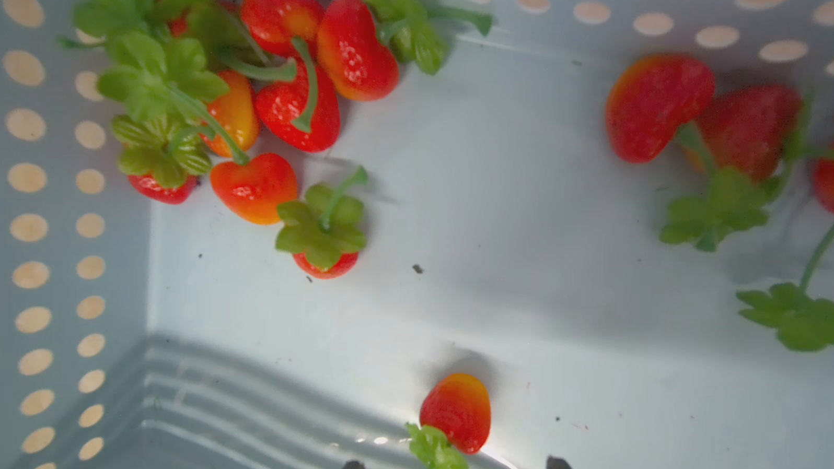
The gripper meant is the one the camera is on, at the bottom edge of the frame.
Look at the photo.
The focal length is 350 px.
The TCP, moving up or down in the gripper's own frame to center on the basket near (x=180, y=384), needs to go 3.0 cm down.
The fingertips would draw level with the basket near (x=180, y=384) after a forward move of 5.5 cm.
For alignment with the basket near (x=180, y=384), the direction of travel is left.
